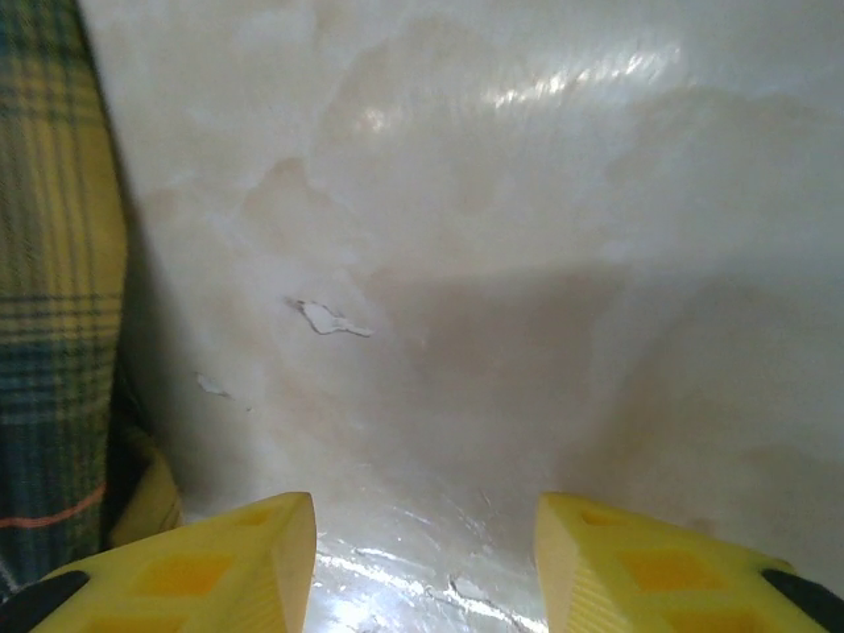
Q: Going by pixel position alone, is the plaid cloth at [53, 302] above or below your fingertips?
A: above
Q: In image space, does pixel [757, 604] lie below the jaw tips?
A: yes
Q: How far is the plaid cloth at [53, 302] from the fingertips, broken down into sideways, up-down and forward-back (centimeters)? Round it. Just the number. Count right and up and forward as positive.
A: -8, 3, 3
